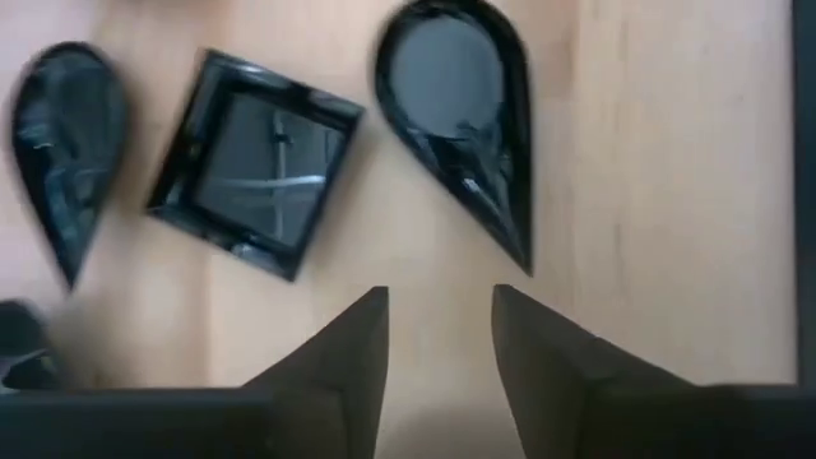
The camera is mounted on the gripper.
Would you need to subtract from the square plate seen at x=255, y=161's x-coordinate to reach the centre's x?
no

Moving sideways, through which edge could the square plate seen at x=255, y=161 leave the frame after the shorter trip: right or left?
left

